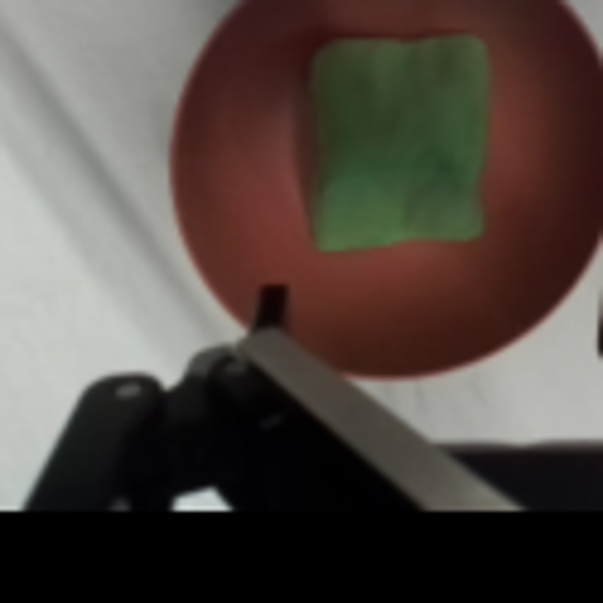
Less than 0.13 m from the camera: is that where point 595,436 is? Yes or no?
no
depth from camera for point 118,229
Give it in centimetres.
29
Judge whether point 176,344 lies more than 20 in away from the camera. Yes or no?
no
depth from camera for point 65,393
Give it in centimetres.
33
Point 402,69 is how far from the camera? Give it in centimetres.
24
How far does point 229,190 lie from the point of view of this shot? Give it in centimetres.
25
